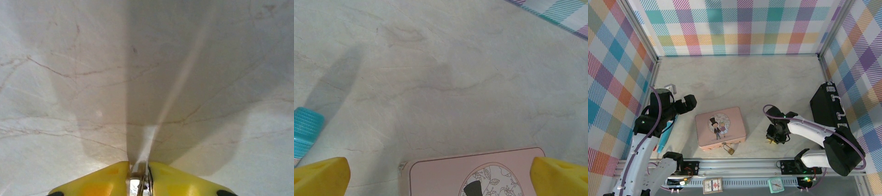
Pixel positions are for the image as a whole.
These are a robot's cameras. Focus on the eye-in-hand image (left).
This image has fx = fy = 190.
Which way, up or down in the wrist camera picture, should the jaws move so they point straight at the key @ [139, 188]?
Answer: down
